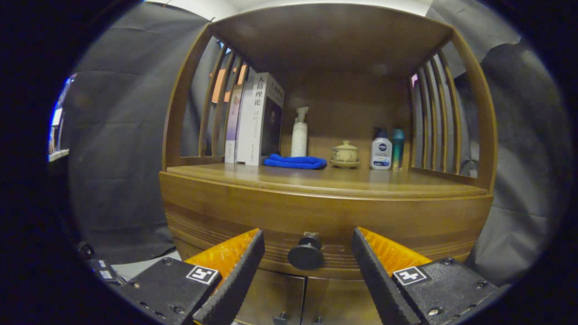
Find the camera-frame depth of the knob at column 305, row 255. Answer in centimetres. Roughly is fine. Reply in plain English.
Estimated at 15 cm.
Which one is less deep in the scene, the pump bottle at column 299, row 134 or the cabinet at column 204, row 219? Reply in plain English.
Going with the cabinet.
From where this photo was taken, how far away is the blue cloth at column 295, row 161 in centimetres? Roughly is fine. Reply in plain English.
Depth: 40 cm.
